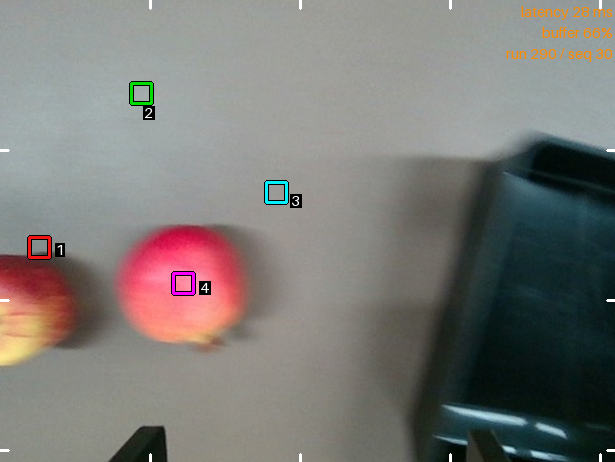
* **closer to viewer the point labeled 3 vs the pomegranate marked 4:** The pomegranate marked 4
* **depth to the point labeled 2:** 37.0 cm
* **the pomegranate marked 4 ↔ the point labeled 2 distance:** 14.6 cm
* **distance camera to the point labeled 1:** 38.7 cm
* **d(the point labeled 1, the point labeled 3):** 17.8 cm
